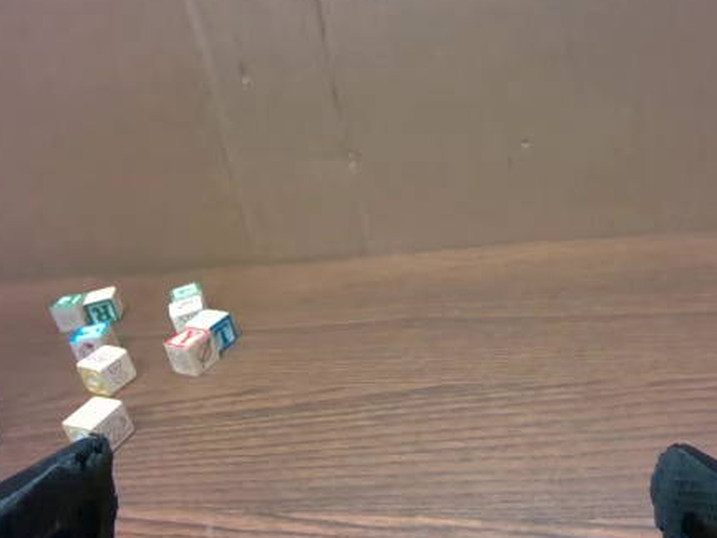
For the white-faced cube seen at [190, 347], is its width over 1.7 centimetres? Yes or no? -> yes
What is the depth value of the white-faced cube seen at [190, 347], in centimetres? Use a full sentence. -> The z-distance from the camera to the white-faced cube seen at [190, 347] is 46.1 centimetres.
